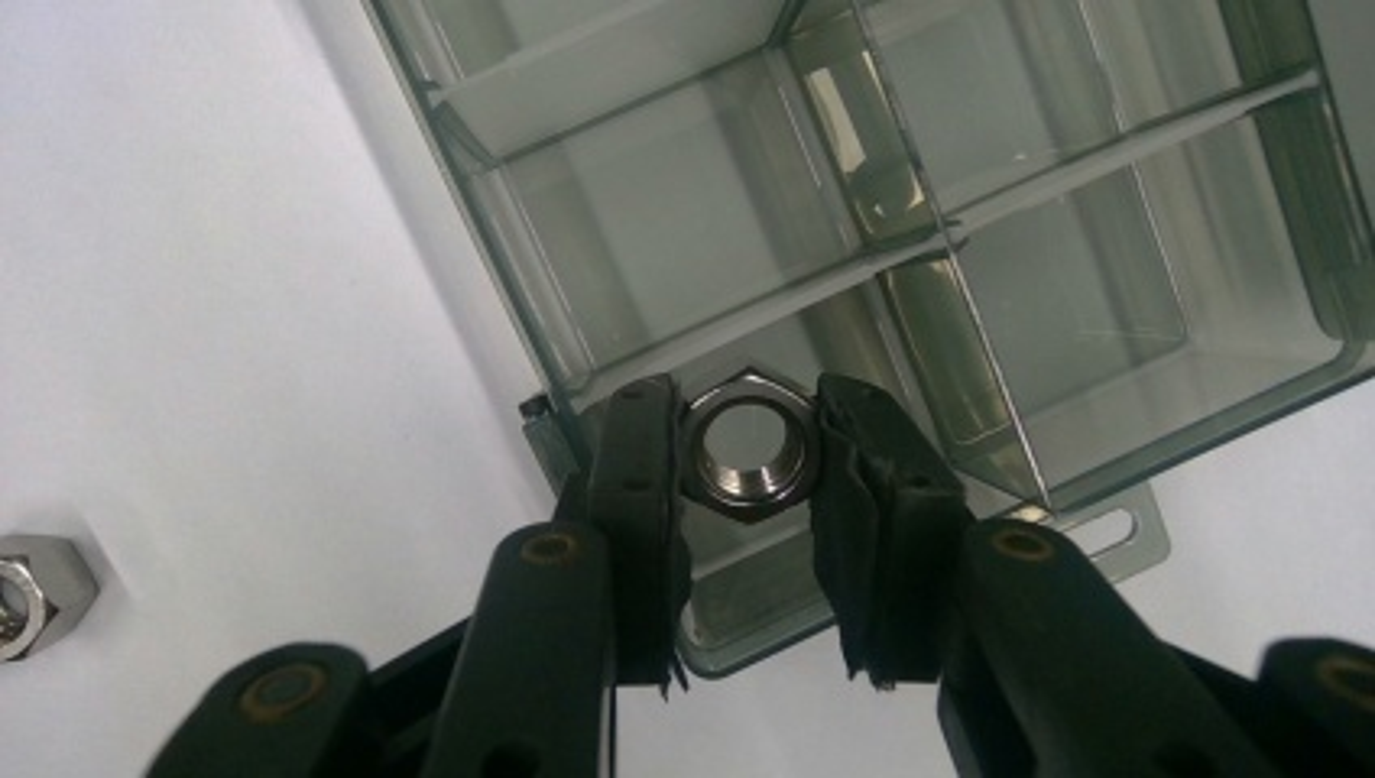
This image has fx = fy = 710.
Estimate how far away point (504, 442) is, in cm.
14.7
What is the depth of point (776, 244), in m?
0.146
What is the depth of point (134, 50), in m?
0.133
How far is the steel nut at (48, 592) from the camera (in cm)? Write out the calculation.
True span ≈ 2.0 cm
Edge pixels: (48, 539), (48, 643)
Span in pixels = 643 - 539 = 104 px
Depth = focal length * true span / span in pixels = 710 * 2.0 / 104 = 13.7 cm
